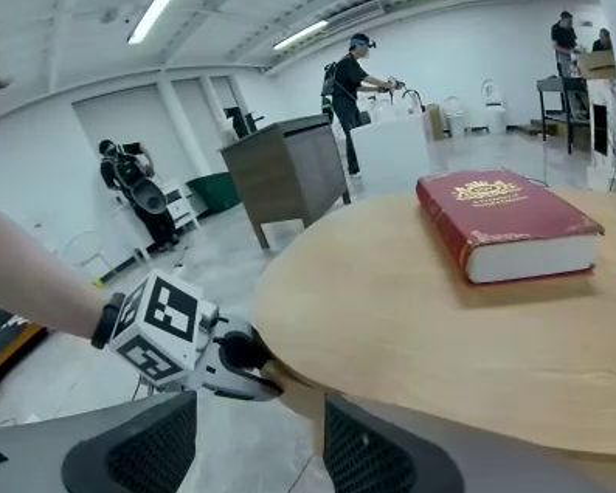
Range to the surface at [107, 276]? ~7.9 ft
In terms of distance from the camera, by what margin does the surface at [204, 109] exceed the surface at [151, 89]? ~3.0 ft
Quick one: depth of the surface at [95, 106]? ~7.7 ft
Depth check: is the surface at [185, 144] in front of the surface at [185, 492] from the camera's point of view? Reply YES or NO. NO
Between the surface at [107, 276] and the surface at [151, 89], what's the distance? ~10.6 ft
What's the distance to the surface at [329, 78] from the camera position? ~8.4 ft
What is the direct line distance between the surface at [185, 144] and the surface at [95, 106]? ~5.2 ft
